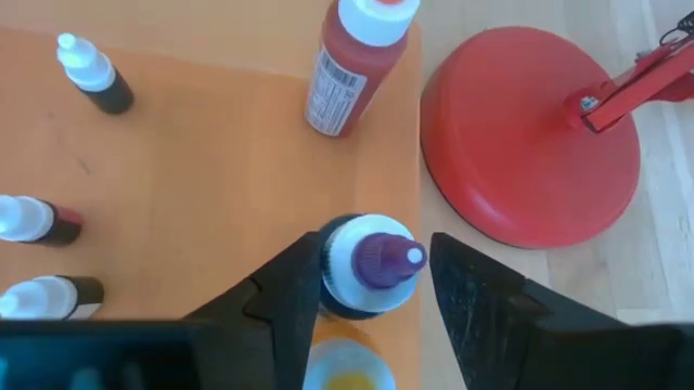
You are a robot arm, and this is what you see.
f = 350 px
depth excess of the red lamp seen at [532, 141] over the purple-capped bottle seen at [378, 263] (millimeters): 124
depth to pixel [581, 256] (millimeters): 228
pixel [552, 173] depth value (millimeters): 207
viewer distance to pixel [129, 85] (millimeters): 189
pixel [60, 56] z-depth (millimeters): 144
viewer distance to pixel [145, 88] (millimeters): 191
